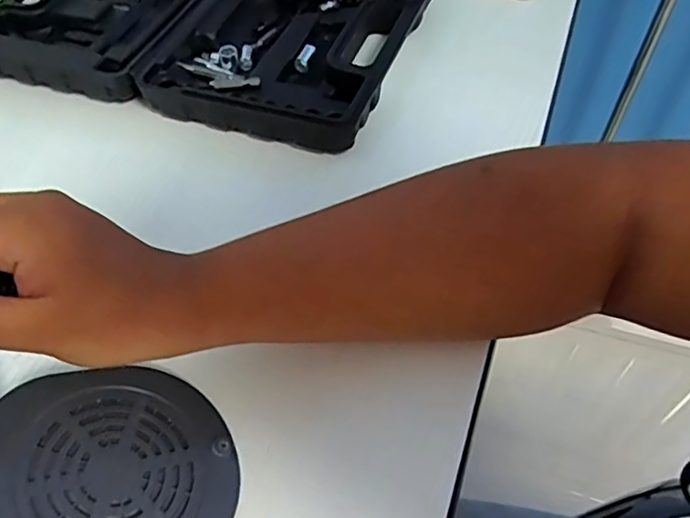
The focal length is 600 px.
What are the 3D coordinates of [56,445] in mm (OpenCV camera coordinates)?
(-127, 82, 249)

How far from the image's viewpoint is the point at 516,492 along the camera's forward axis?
0.887m

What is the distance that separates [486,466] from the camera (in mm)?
898

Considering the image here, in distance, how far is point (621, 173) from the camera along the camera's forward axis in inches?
11.23

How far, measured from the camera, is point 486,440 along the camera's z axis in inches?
35.62

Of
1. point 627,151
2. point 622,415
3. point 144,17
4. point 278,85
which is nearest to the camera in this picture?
point 627,151

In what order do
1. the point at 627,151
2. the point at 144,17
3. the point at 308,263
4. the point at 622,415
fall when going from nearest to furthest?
1. the point at 308,263
2. the point at 627,151
3. the point at 144,17
4. the point at 622,415

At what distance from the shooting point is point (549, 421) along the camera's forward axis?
89.6cm

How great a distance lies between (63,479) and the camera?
0.792 ft

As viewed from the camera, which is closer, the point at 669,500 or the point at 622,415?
the point at 669,500

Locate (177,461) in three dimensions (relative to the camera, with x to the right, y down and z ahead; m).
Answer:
(-0.078, 0.093, 0.266)

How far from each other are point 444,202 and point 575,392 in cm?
70.3

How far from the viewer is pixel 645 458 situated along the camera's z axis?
86.5 centimetres

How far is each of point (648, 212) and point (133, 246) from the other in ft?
0.720

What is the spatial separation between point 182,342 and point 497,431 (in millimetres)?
755

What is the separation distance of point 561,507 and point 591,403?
154 millimetres

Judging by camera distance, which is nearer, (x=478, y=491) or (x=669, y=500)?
(x=669, y=500)

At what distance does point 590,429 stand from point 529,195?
0.714 metres

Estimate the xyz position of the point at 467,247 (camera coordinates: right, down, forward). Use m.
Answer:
(0.052, -0.005, 0.267)

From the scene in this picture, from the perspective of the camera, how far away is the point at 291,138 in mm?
405

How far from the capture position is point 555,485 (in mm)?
883

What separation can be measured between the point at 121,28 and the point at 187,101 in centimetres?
14.5
